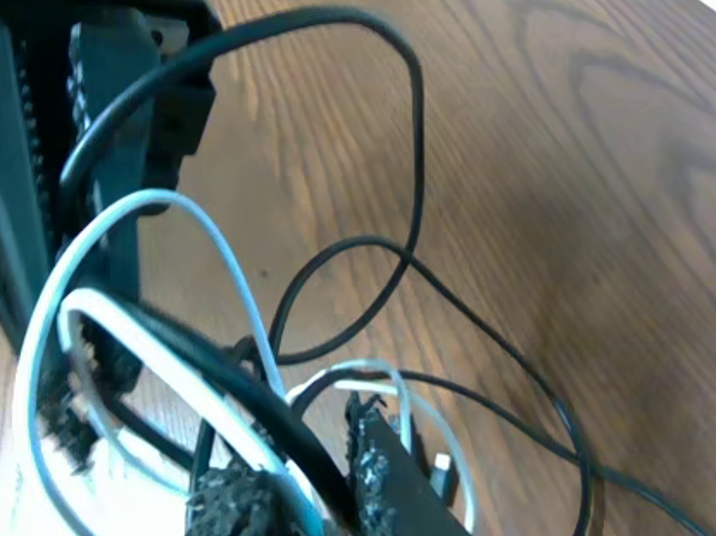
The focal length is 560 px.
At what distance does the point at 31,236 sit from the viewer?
10.0cm

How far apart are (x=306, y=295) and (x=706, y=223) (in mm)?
253

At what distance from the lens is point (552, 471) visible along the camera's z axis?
0.308 metres

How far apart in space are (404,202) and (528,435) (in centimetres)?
17.8

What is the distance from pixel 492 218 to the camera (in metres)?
0.392

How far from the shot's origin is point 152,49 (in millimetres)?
128

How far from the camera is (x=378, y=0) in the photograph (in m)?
0.531

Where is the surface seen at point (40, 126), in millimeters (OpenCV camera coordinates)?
(-75, -33, 124)

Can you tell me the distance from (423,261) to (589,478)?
159 millimetres

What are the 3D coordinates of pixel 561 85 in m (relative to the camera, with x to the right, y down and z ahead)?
(0.152, -0.138, 0.438)

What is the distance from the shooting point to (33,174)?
0.104m

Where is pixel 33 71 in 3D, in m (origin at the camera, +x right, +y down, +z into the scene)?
(-0.074, -0.045, 0.120)

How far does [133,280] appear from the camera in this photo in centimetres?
10.9

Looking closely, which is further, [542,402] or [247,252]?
[247,252]

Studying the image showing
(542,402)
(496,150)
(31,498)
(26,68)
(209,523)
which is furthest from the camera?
(496,150)

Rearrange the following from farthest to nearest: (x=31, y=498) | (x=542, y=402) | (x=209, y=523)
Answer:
(x=31, y=498) > (x=542, y=402) > (x=209, y=523)

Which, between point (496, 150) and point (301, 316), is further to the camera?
point (496, 150)

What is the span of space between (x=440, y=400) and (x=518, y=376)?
0.047m

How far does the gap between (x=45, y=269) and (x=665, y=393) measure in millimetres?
318

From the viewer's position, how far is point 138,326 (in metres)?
0.090

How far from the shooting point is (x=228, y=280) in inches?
16.00

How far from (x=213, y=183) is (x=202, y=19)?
313 mm

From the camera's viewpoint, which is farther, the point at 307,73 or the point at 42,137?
the point at 307,73
